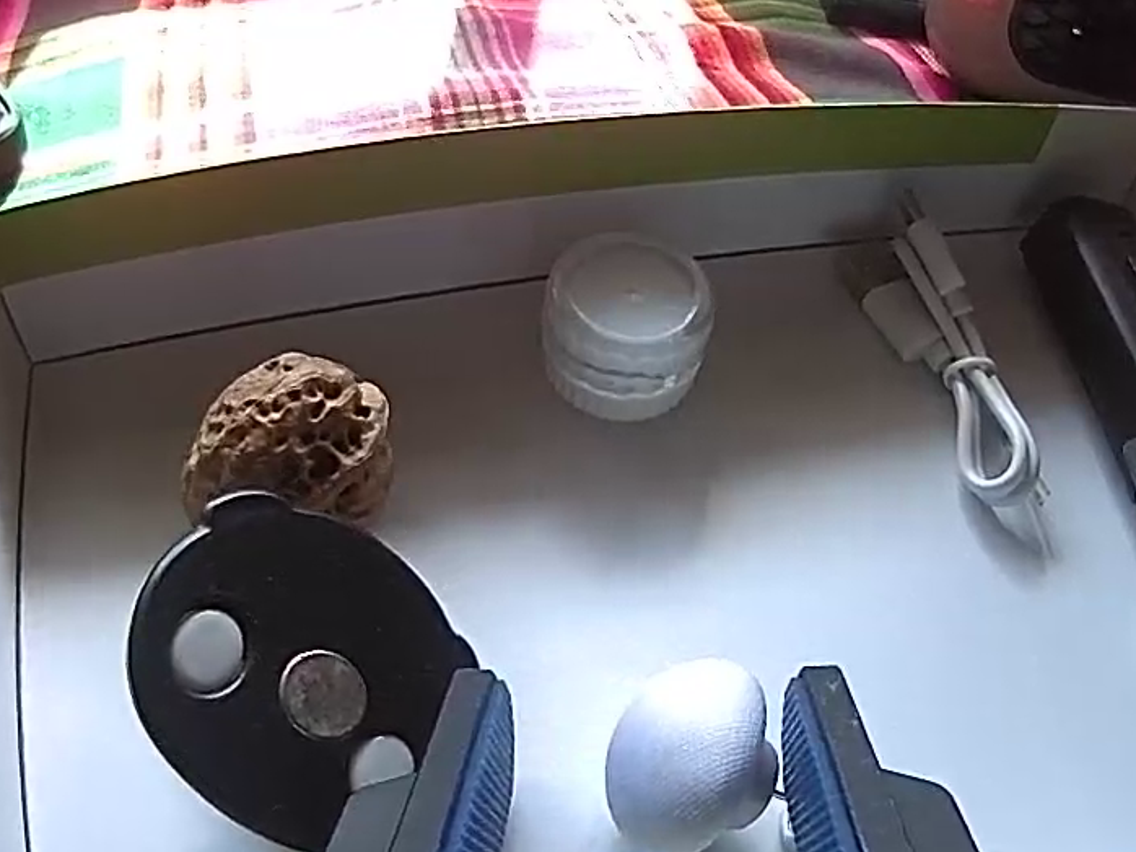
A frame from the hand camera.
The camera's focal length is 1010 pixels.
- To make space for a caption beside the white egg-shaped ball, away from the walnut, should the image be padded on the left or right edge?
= right
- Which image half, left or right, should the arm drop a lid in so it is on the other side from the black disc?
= right
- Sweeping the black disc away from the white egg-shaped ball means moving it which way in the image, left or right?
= left
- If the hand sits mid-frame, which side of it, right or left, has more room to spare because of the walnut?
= right
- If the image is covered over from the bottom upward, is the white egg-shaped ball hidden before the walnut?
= yes
